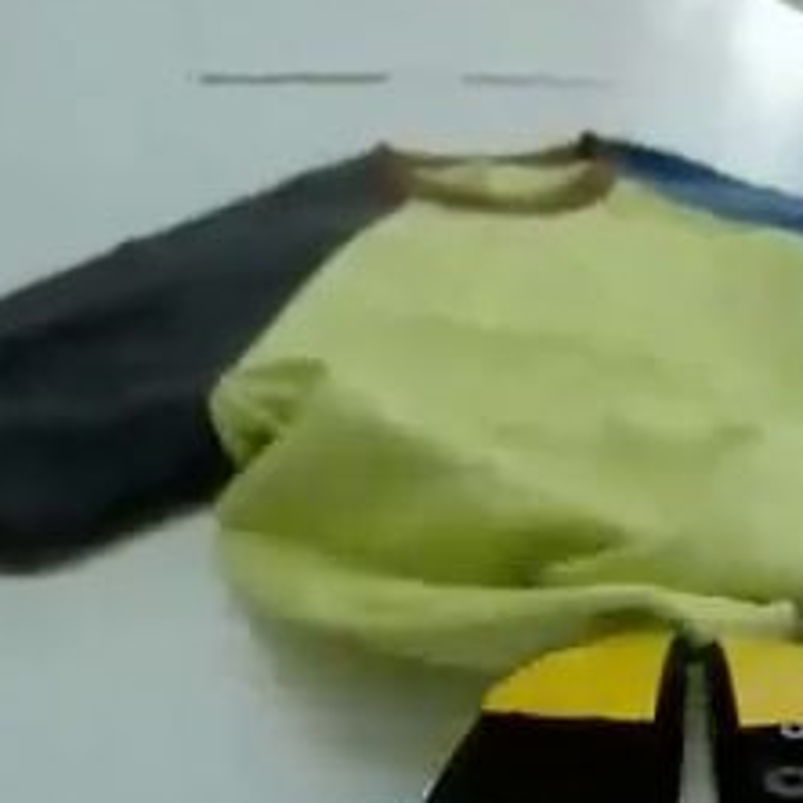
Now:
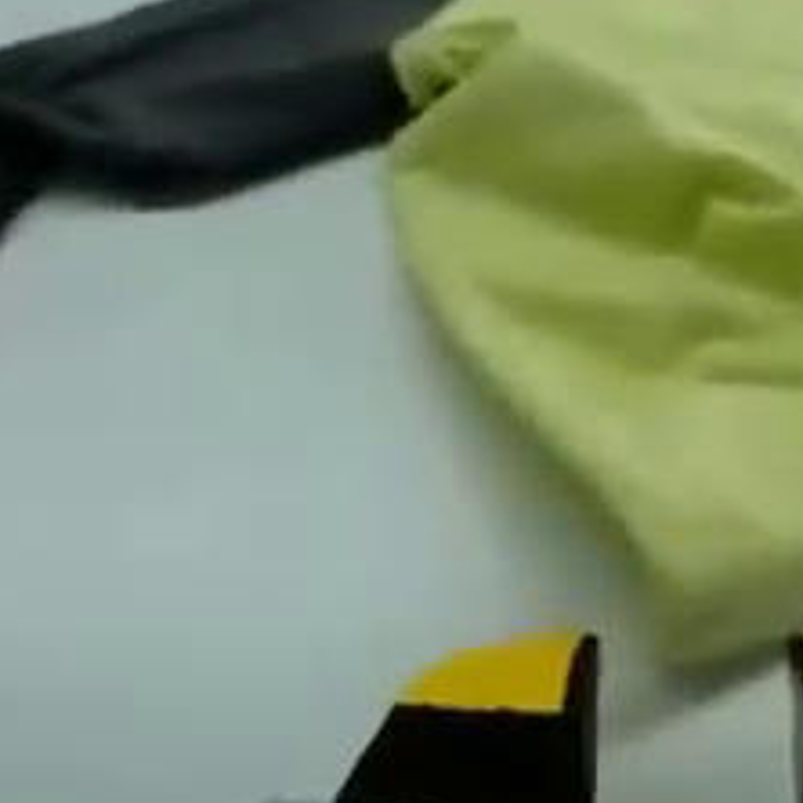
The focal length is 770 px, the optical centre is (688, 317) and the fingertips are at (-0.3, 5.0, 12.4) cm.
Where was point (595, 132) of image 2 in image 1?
[413, 495]
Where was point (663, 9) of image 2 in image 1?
[500, 306]
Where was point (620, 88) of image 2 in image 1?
[433, 443]
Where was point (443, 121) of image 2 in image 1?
[261, 487]
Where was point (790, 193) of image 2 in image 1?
[625, 535]
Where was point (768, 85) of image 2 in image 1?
[608, 389]
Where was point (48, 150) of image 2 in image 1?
out of view
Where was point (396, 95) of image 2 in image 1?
[218, 447]
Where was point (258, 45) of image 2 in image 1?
[88, 372]
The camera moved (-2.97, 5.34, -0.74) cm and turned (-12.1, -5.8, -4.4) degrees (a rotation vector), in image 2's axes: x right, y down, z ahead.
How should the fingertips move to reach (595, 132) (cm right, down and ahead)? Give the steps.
Same point in image 1: (413, 495)
Lens distortion: too large to triangulate
Depth by eye ≈ 20.7 cm
Right of the camera ≈ -2.6 cm
Down from the camera ≈ -5.1 cm
Offset = (right, down, depth) - fingertips = (-2.6, -5.1, 20.7) - (-0.3, 5.0, 12.4) = (-2.3, -10.1, 8.3) cm
Between the fingers? no
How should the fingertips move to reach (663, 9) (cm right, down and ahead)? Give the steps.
Same point in image 1: (500, 306)
Lens distortion: too large to triangulate
Depth by eye ≈ 30.5 cm
Right of the camera ≈ -1.0 cm
Down from the camera ≈ -12.9 cm
Offset = (right, down, depth) - fingertips = (-1.0, -12.9, 30.5) - (-0.3, 5.0, 12.4) = (-0.7, -17.9, 18.1) cm
Between the fingers? no
